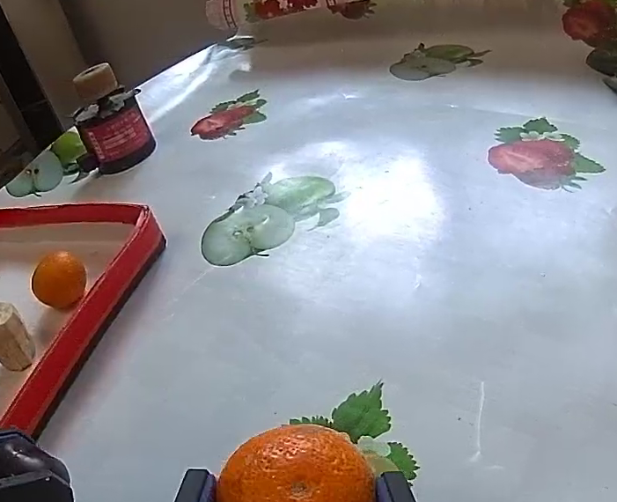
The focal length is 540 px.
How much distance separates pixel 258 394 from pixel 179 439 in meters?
0.040

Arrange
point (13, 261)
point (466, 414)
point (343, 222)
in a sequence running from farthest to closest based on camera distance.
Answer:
point (13, 261)
point (343, 222)
point (466, 414)

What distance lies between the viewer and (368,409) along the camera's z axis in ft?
0.691

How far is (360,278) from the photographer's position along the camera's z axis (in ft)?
0.891

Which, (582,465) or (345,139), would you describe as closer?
(582,465)

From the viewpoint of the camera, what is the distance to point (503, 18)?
1.612 feet

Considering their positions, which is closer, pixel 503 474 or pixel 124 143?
pixel 503 474

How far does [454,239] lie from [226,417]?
147 mm

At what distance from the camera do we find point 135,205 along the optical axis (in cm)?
32.3

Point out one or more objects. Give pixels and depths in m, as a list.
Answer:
- mandarin [296,501]: 0.100 m

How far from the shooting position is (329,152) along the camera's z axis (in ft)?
1.243

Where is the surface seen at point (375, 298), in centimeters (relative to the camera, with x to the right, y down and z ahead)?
(3.2, 2.2, 25.9)

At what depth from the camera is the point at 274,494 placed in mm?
101

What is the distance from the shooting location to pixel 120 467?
0.703 feet

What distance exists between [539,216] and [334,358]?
14.1cm

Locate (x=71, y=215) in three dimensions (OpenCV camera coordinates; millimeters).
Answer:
(-165, -30, 355)

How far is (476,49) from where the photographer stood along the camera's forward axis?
0.485 metres

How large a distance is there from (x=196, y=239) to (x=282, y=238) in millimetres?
58
